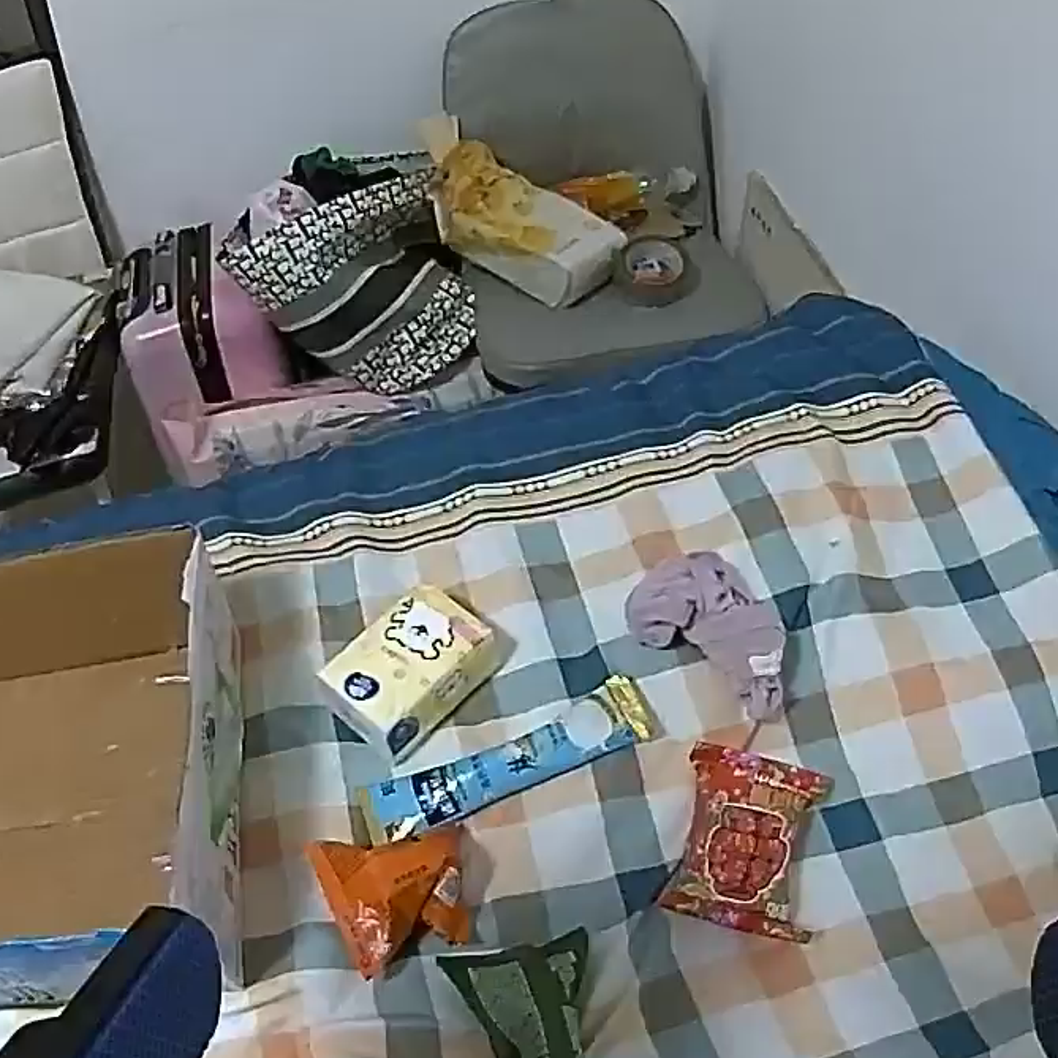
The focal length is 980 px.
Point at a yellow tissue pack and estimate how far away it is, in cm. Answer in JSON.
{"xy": [413, 665], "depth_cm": 55.6}
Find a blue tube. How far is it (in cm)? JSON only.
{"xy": [508, 772], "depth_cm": 54.5}
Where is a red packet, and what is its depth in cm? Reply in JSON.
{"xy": [748, 845], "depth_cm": 52.5}
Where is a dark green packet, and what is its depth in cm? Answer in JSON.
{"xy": [538, 1041], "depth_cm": 43.8}
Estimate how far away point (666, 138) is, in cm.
134.9
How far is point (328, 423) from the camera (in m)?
1.272
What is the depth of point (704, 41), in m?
1.301
